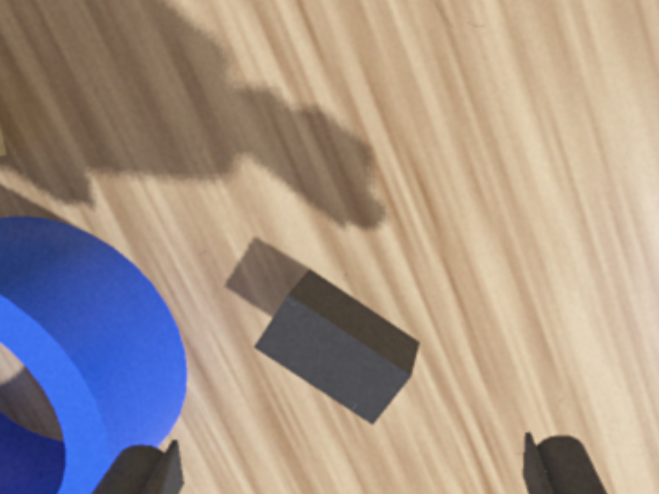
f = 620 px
Taking depth into account, what's the distance between the block near column 339, row 346 and the spot at pixel column 265, row 218?
about 4.9 cm

How far does the spot at pixel column 611, row 429 sit from the spot at pixel column 531, row 165?
about 9.4 cm

Depth reading at the block near column 339, row 346?
about 18.4 cm

What is the distance between the camera and the spot at pixel column 531, row 165?
about 17.7 cm

How far do you reckon the spot at pixel column 639, row 123 is from the spot at pixel column 457, row 402?
about 10.6 cm

Range to the spot at pixel column 611, row 429?
about 19.5 cm

